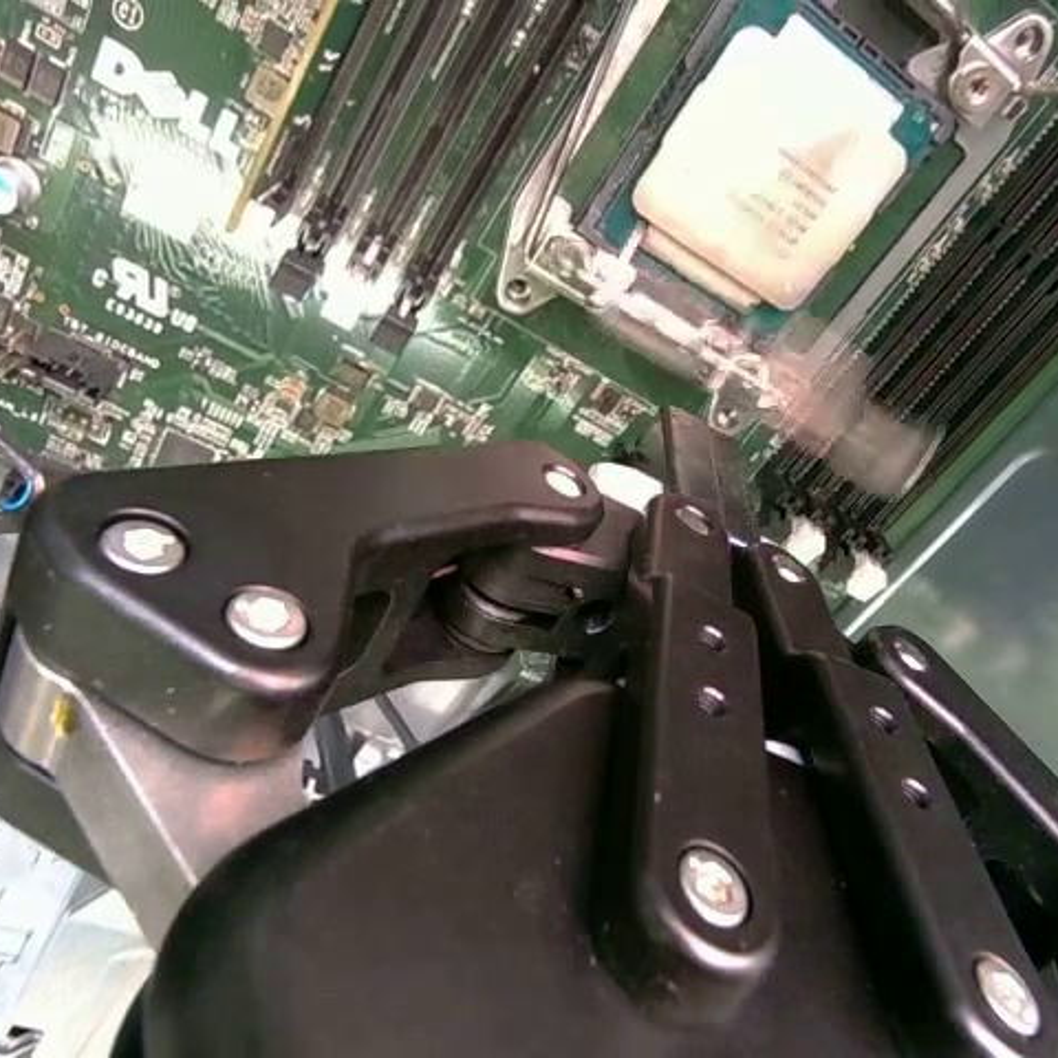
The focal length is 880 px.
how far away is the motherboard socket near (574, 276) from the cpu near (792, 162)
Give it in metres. Around 0.047 metres.
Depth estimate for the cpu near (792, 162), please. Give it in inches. Around 6.5 inches.
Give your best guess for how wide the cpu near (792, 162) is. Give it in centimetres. Around 4.3 centimetres.
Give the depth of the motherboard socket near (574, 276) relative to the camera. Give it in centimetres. Around 17.7 centimetres.
